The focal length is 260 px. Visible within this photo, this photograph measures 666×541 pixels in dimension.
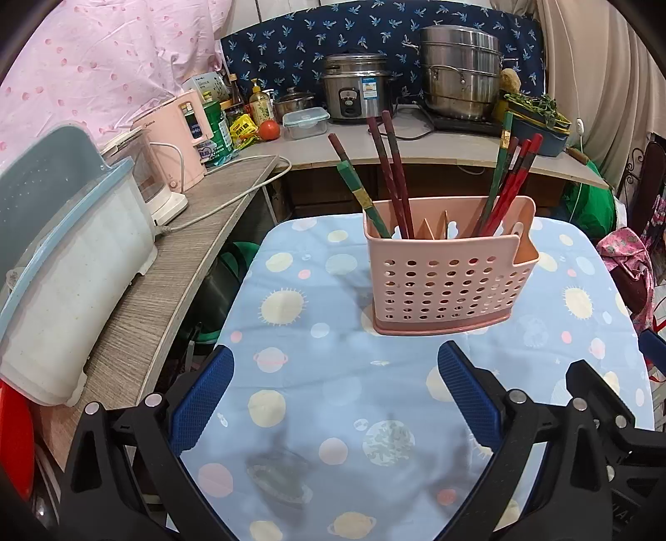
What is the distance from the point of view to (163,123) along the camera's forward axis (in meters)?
0.43

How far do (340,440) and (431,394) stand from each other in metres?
0.11

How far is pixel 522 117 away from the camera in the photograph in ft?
1.66

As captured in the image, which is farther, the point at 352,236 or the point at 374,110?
the point at 374,110

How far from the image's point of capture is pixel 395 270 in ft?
0.73

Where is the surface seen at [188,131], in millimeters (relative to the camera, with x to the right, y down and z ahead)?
(-373, -355, 512)

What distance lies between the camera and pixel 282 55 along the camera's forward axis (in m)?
0.81

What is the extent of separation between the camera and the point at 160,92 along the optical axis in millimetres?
539

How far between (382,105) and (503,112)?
1.424 ft

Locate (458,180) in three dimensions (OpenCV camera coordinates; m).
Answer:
(0.372, -0.267, 0.668)

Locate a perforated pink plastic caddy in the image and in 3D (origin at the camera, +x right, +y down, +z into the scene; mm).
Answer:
(450, 271), at (103, 1, 211)

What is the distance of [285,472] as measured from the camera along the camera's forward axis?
19.9 cm

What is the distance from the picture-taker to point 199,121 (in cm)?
50.0

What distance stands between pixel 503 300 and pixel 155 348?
422mm

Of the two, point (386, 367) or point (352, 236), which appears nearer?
point (386, 367)

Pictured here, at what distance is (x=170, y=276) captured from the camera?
338 mm

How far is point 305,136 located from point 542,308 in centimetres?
77.6

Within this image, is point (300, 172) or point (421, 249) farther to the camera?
point (300, 172)
